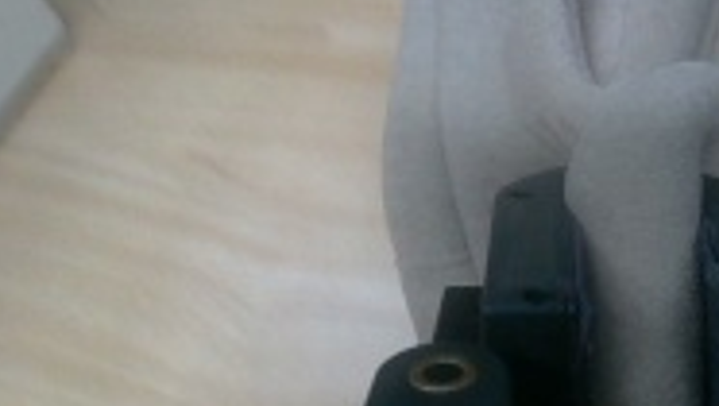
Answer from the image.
The surface at (624,303) from the surface at (1,71), distance? Reply in plain English.
Close to 27.5 cm.
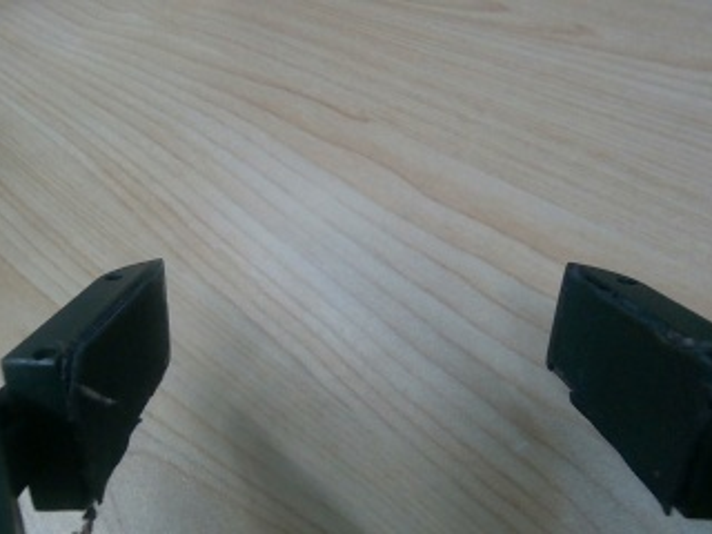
The surface at (624,103) from the surface at (666,56), distance? Reply in plain English.
Close to 3.4 cm.
